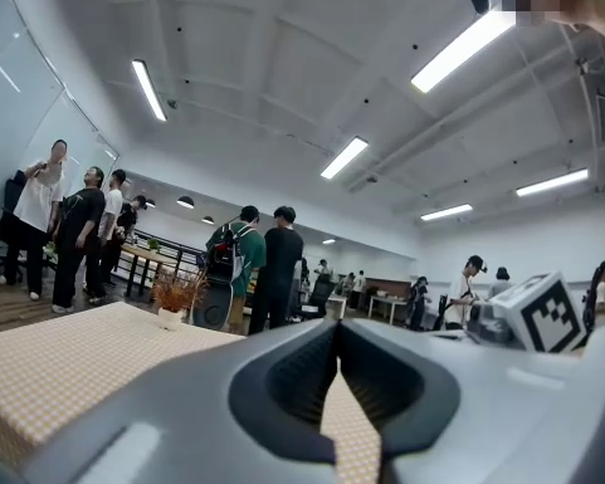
camera distance: the spot at (279, 186) less than the spot at (209, 94)? Return a boolean. -> false
In this picture, how far from the camera is the spot at (245, 140) (centimeters)? Roughly is fine. -> 365 cm
what is distance of the spot at (421, 156) to the camera
Give it in centimeters. Roughly is fine. -> 260 cm
how far is the spot at (209, 94) from the spot at (466, 194) in real life
Give it in centimeters. Roughly is fine. -> 527 cm
